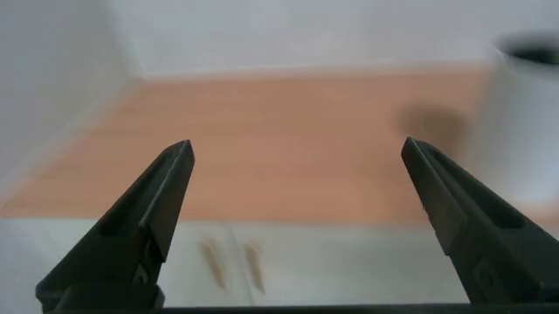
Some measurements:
please estimate depth for the point at (466, 54)
(in cm)
=> About 81.8 cm from the camera.
depth check: the point at (152, 153) vs the point at (223, 195), which is farther
=> Looks like the point at (152, 153).
Estimate the true distance between the point at (242, 67) and the point at (152, 153). (in cm)
=> Estimated: 45.4 cm.
what is distance of the point at (479, 43) to the camera
(in cm)
=> About 79.7 cm.
In this picture, how far from the camera is the point at (389, 249) in cm?
=> About 43.4 cm from the camera.
Pick the nearer of the point at (242, 67) and the point at (307, 235).
=> Going with the point at (307, 235).
Based on this photo, what's the distance between the point at (307, 235) and the point at (389, 249) in cm?
=> 12.7 cm
